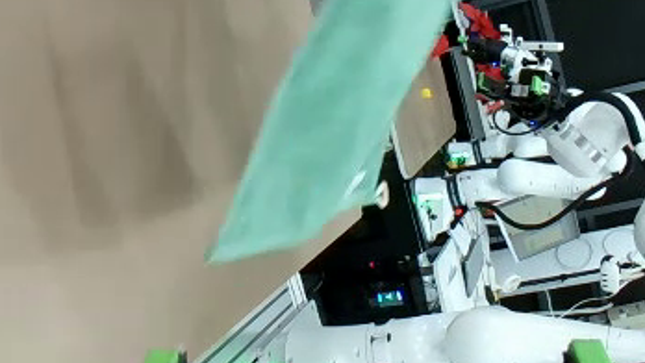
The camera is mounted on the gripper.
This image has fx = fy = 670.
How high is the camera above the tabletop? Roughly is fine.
39 cm.

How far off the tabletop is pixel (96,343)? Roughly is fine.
0 cm.

